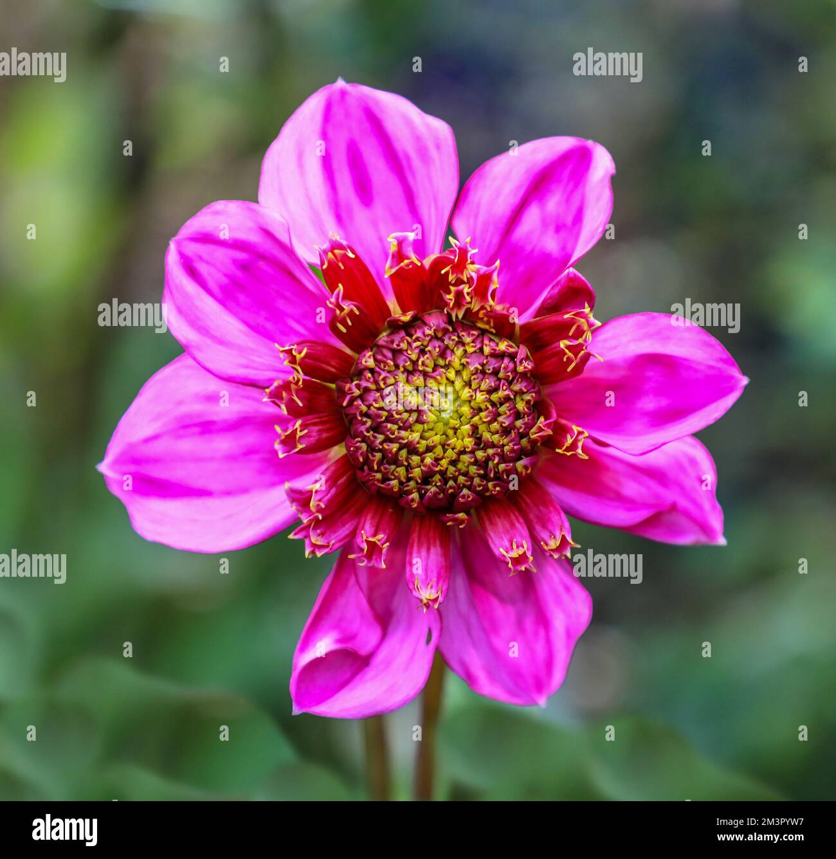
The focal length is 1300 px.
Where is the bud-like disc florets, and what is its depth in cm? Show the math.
Pixel: (442, 413)
Opposite edges: (361, 353), (524, 475)
Span in the image = √((524 − 361)² + (475 − 353)²) = 204 px
Real span ≈ 2.5 cm
Distance = focal length × real span / span in the image = 1300 × 2.5 / 204 = 15.9 cm
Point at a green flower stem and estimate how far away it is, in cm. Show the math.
Pixel: (429, 731)
Opposite edges: (422, 798), (437, 652)
Span in the image = √((437 − 422)² + (798 − 652)²) = 147 px
Real span ≈ 2.1 cm
Distance = focal length × real span / span in the image = 1300 × 2.1 / 147 = 18.6 cm
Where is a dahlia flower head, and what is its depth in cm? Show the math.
Pixel: (418, 399)
Opposite edges: (269, 152), (568, 662)
Span in the image = √((568 − 269)² + (662 − 152)²) = 591 px
Real span ≈ 7.2 cm
Distance = focal length × real span / span in the image = 1300 × 7.2 / 591 = 15.8 cm
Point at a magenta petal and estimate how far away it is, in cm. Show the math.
Pixel: (202, 463)
Opposite edges: (128, 409), (288, 523)
Span in the image = √((288 − 128)² + (523 − 409)²) = 196 px
Real span ≈ 2.4 cm
Distance = focal length × real span / span in the image = 1300 × 2.4 / 196 = 15.9 cm
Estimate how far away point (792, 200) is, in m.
0.262
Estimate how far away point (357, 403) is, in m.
0.158
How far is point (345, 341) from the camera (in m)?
0.160
